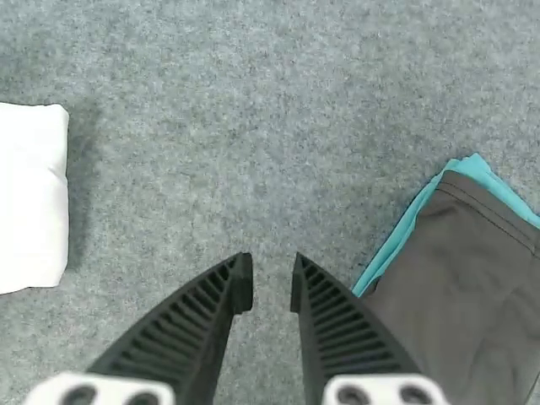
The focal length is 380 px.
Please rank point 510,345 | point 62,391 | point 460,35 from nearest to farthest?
point 62,391, point 510,345, point 460,35

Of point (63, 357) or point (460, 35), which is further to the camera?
point (460, 35)

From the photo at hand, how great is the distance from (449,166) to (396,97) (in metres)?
0.073

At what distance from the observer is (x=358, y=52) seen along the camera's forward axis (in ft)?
1.063

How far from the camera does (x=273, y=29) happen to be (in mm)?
315

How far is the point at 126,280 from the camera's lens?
0.948 ft

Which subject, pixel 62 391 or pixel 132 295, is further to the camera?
pixel 132 295

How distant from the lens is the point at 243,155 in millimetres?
306

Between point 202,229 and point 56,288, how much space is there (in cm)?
11.4

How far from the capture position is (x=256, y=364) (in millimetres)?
297

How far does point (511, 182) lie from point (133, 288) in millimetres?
330

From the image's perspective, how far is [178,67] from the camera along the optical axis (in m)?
0.303

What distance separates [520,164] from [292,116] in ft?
0.685

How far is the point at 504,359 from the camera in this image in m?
0.277

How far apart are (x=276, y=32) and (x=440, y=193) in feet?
0.607

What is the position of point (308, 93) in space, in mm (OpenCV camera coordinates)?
(25, -91, 316)

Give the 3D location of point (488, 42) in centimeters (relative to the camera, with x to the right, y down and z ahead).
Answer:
(18.8, -14.4, 34.1)

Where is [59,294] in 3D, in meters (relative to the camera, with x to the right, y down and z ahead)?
(-0.161, 0.068, 0.282)

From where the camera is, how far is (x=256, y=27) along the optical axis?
0.313m

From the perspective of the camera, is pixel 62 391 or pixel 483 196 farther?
pixel 483 196

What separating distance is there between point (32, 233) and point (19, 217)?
1.5 centimetres

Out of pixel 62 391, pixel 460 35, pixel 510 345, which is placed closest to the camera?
pixel 62 391

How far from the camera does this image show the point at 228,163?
0.304 meters
